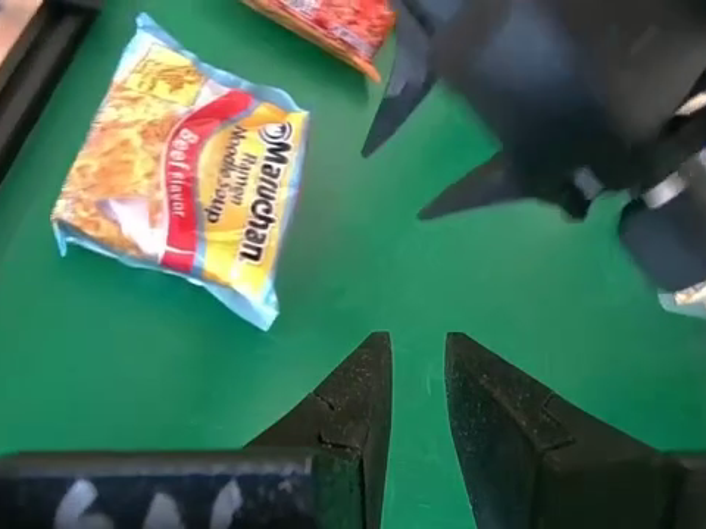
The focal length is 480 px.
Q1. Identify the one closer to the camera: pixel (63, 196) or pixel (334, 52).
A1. pixel (63, 196)

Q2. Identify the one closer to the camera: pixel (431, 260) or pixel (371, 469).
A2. pixel (371, 469)

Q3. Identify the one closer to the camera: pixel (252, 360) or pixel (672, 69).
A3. pixel (672, 69)

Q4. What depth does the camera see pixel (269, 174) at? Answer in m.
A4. 0.284

